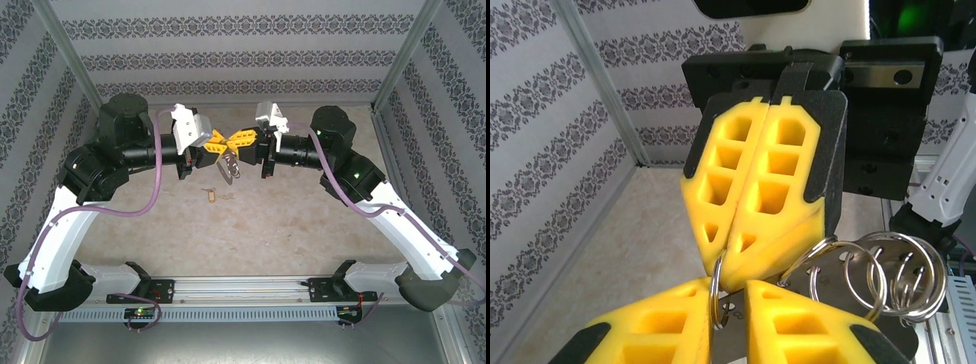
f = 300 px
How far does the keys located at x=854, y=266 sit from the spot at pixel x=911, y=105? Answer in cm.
From the spot at pixel x=911, y=105 to the keys located at x=854, y=266 it is 6.8 cm.
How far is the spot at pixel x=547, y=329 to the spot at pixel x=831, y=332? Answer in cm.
The real-world distance between the spot at pixel x=547, y=329 and the spot at pixel x=831, y=332 is approximately 73.8 cm.
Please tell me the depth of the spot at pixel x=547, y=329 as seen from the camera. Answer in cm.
Looking through the camera, the spot at pixel x=547, y=329 is about 62.0 cm away.
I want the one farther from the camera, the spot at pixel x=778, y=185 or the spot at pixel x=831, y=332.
Between the spot at pixel x=778, y=185 and the spot at pixel x=831, y=332, the greater distance from the camera belongs to the spot at pixel x=778, y=185.
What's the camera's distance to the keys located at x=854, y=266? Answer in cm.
The distance from the camera to the keys located at x=854, y=266 is 9.7 cm.
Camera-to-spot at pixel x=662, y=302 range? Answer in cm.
The distance between the lens and the spot at pixel x=662, y=302 is 7.4 cm.
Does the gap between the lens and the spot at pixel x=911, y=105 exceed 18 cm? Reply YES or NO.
NO.
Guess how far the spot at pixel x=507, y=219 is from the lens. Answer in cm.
The depth of the spot at pixel x=507, y=219 is 62.2 cm.
